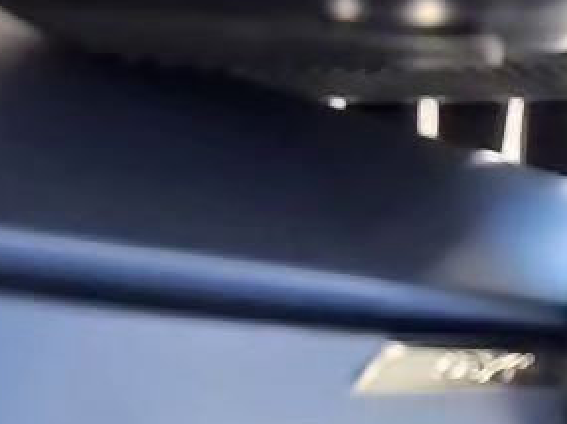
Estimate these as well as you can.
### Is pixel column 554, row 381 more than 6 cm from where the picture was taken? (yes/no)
yes

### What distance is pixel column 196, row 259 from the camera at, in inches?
2.6 in

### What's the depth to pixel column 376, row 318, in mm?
72 mm

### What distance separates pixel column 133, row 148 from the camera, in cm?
7.6 cm

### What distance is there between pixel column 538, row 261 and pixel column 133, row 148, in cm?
5.4 cm

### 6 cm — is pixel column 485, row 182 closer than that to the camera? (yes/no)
no

